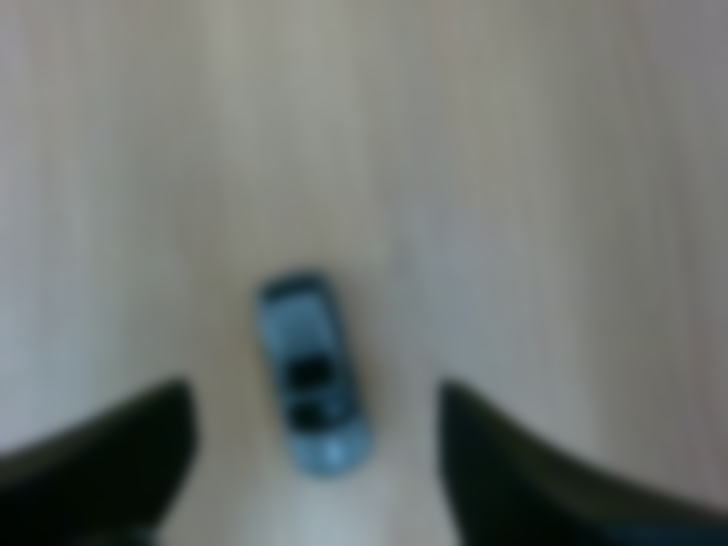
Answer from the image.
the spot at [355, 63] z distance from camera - 0.165 m
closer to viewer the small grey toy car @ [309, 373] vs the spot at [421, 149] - The small grey toy car @ [309, 373]
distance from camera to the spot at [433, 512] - 0.158 m
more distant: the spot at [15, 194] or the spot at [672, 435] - The spot at [672, 435]
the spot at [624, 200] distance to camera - 0.175 m
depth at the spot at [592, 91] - 0.176 m
